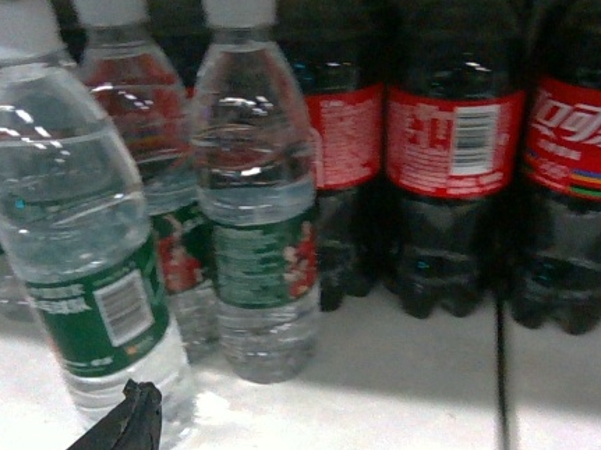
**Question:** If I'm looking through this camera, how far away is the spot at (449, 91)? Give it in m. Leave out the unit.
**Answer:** 0.299

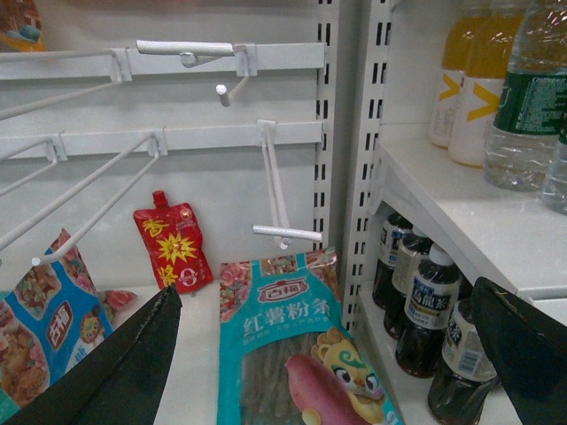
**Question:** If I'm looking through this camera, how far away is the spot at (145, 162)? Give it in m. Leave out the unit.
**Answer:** 0.511

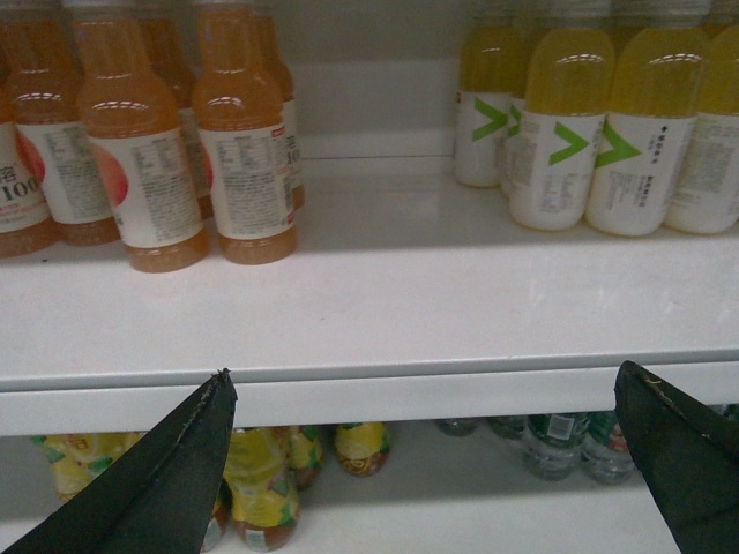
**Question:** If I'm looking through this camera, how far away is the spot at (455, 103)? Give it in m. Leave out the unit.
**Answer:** 0.512

